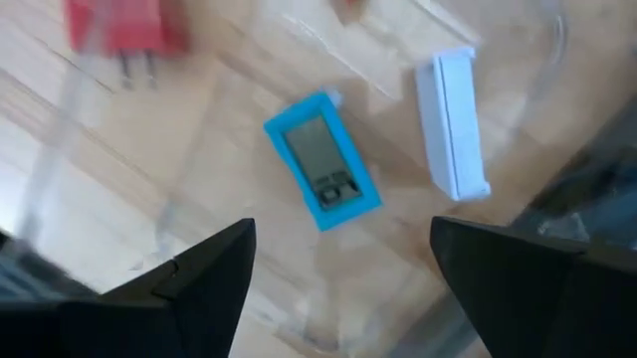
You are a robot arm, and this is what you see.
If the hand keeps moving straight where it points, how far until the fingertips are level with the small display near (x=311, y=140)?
6.2 cm

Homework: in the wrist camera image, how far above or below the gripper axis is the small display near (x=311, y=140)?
1.7 cm up

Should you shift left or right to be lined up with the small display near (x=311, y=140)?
left

